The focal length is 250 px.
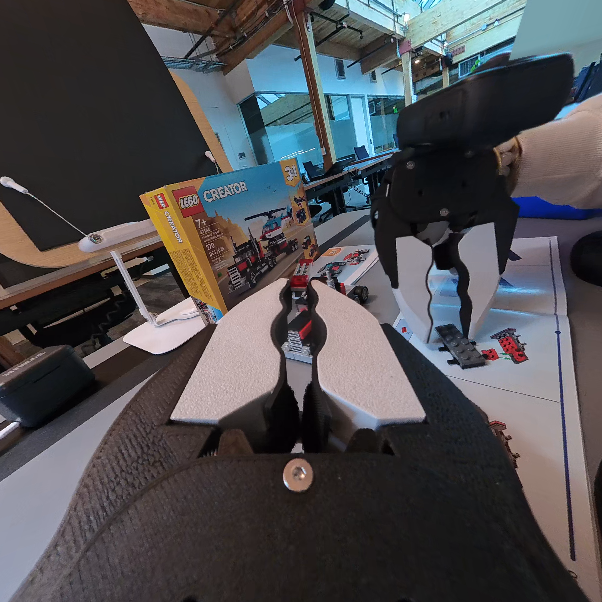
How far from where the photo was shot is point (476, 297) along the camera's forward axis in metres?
0.195

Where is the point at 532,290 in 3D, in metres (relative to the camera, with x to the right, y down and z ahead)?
(0.230, -0.011, 0.251)

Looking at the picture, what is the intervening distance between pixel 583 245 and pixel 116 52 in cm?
64.3

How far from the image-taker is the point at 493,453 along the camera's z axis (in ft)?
0.185

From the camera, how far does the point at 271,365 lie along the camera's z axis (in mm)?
78

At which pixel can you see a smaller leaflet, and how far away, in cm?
[355,261], 45.4 cm

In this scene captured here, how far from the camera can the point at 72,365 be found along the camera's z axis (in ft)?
0.999

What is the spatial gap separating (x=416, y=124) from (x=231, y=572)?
0.207 metres

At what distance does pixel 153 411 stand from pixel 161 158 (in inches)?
17.06

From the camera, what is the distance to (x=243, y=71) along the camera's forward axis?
4.685 m

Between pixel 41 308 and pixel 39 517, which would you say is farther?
pixel 41 308

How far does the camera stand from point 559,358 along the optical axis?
17.7 centimetres

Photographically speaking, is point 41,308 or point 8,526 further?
point 41,308

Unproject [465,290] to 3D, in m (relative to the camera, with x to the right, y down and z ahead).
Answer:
(0.129, -0.008, 0.198)

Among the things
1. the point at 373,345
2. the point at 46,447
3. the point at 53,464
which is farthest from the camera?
the point at 46,447

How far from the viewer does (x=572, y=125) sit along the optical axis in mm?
204

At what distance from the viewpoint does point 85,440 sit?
237 mm

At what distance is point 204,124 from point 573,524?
598 millimetres
